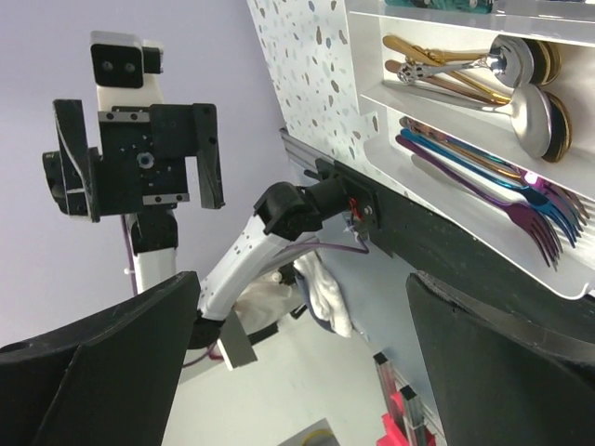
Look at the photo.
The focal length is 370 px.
Operator: Where in the image can you see any spoons?
Robot: (519, 81)
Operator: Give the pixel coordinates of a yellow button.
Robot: I don't see any yellow button in this image.
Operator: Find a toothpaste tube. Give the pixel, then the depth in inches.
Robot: I can't answer that: there isn't a toothpaste tube in the photo.
